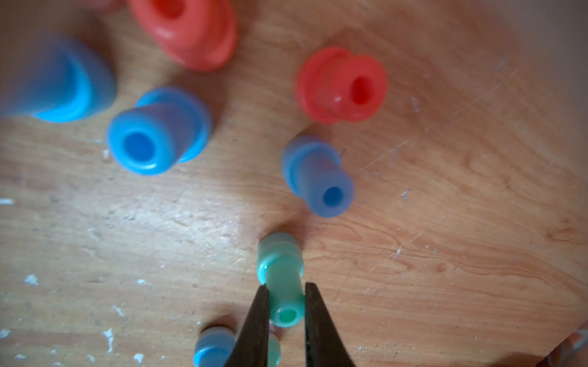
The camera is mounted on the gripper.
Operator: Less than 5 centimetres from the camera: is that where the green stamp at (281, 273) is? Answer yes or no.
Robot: No
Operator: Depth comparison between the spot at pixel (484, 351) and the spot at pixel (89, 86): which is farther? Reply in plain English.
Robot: Seen from the camera, of the spot at pixel (484, 351) and the spot at pixel (89, 86) the further one is the spot at pixel (484, 351).
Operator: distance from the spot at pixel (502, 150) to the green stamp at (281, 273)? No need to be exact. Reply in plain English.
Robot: In the real scene, the spot at pixel (502, 150) and the green stamp at (281, 273) are separated by 15 centimetres, point to point.
